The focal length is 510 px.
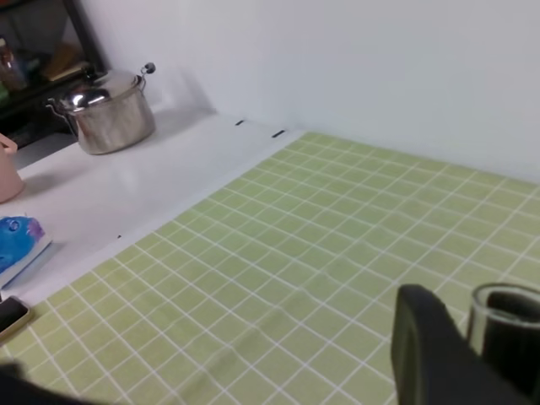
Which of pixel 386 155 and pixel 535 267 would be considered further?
pixel 386 155

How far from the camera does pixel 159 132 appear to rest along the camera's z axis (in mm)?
1272

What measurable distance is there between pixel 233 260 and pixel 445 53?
419mm

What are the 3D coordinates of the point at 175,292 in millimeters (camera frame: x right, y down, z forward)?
(-118, 104, 708)

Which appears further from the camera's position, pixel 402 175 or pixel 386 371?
pixel 402 175

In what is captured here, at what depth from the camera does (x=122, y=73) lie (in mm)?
1290

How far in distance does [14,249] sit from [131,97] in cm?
49.9

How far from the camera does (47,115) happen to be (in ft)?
5.512

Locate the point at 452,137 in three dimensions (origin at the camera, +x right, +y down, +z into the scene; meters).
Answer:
(0.294, -0.121, 0.794)

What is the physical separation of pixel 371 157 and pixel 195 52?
56.9cm

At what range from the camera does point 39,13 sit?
5.295 feet

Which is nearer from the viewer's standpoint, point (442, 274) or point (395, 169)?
point (442, 274)

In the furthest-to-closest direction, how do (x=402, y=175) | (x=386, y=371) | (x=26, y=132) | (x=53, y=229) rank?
1. (x=26, y=132)
2. (x=53, y=229)
3. (x=402, y=175)
4. (x=386, y=371)

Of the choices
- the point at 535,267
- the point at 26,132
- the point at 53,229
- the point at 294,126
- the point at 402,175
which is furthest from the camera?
the point at 26,132

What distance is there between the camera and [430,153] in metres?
0.840

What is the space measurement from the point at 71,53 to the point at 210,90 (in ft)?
2.193

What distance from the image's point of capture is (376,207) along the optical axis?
2.491 ft

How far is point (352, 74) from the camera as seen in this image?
2.899 feet

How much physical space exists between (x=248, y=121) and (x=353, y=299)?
0.689m

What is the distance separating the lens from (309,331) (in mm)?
589

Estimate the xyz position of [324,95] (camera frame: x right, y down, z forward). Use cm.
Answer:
(11.8, -22.7, 96.5)

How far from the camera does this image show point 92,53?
1.673 metres

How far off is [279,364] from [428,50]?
496 mm
